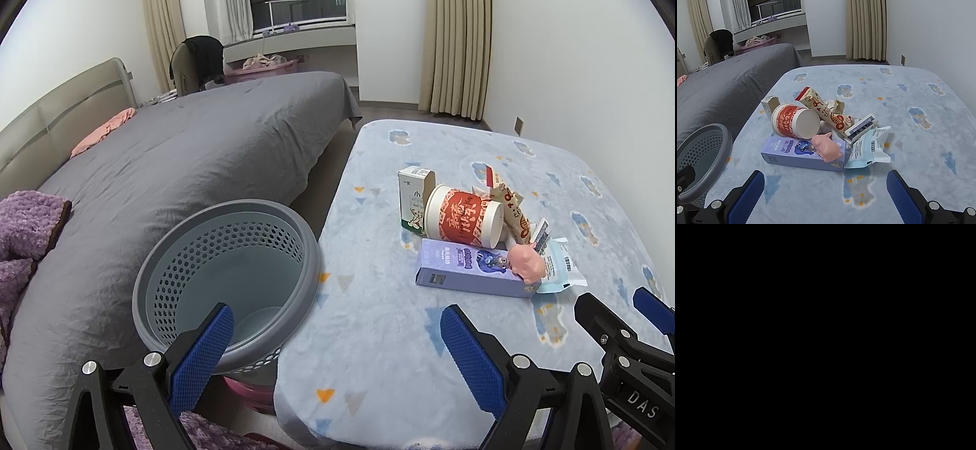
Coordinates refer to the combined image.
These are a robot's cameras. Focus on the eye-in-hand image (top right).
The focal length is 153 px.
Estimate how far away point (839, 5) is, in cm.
145.2
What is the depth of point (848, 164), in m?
0.25
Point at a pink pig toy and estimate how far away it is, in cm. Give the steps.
Position in the image: (826, 147)
Edges: (819, 134), (834, 160)
Apparent span = sqrt((834 - 819)**2 + (160 - 134)**2) = 30 px
True span ~ 4.4 cm
Distance from the camera = focal length * true span / apparent span = 153 * 4.4 / 30 = 22.4 cm
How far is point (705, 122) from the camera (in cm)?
48.2
